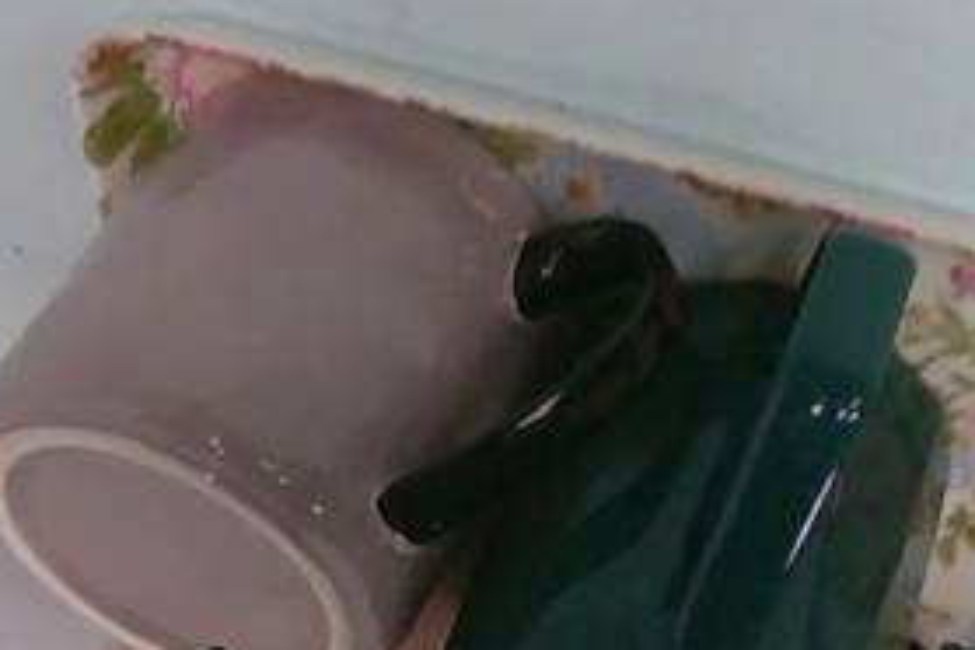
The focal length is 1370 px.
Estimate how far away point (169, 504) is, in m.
0.22
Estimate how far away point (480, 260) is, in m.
0.24
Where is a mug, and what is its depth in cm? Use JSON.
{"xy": [319, 337], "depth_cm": 22.3}
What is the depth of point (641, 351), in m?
0.24
